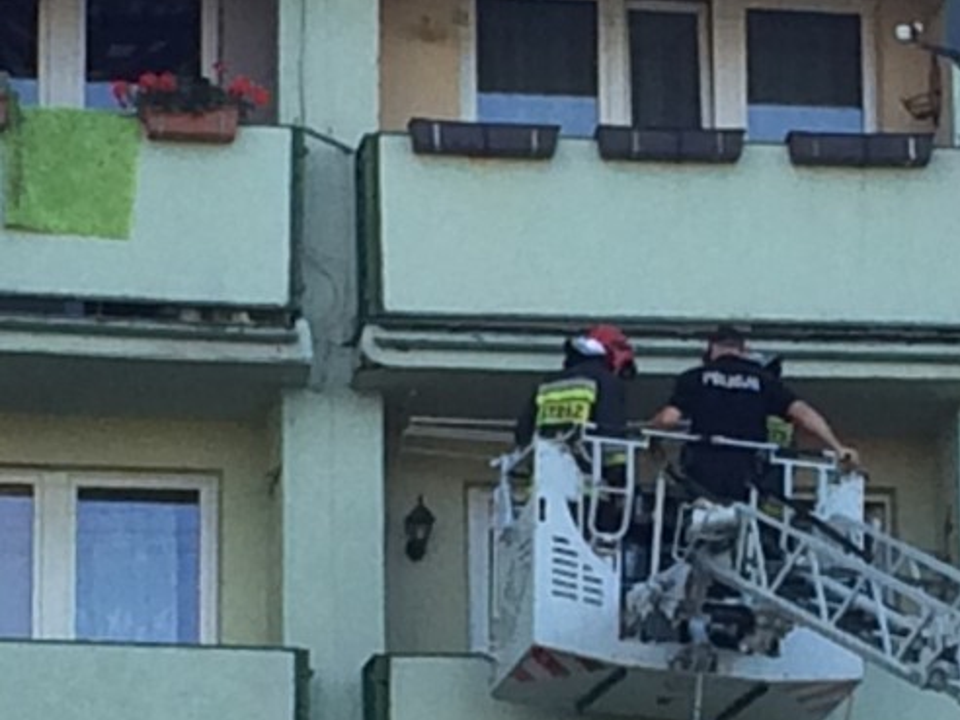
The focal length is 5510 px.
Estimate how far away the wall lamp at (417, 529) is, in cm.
3182.8
